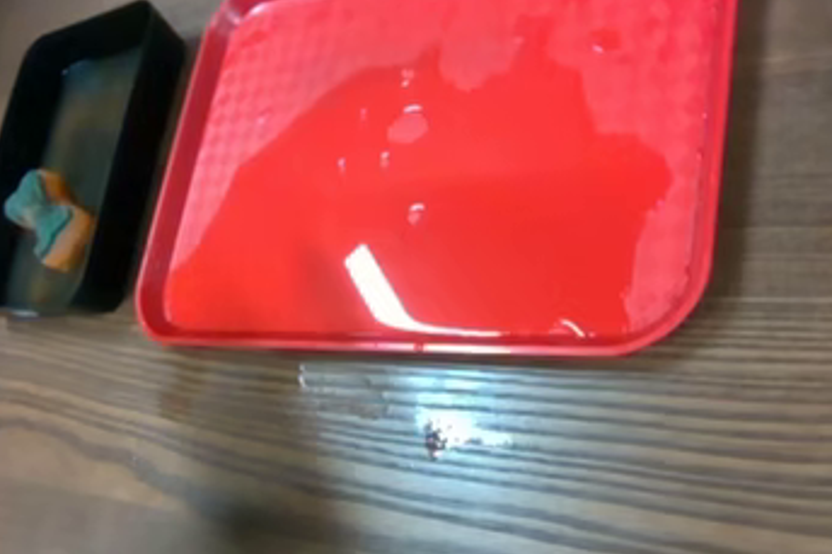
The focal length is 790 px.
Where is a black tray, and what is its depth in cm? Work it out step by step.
Location: (90, 102)
Endpoints: (34, 312), (112, 10)
Span in pixels = √((112 - 34)² + (312 - 10)²) = 312 px
True span ≈ 26.6 cm
Depth = focal length × true span / span in pixels = 790 × 26.6 / 312 = 67.4 cm
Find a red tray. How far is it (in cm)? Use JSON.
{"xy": [441, 189], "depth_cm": 47.2}
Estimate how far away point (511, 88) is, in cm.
46.5
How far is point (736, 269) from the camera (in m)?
0.371
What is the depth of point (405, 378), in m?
0.453
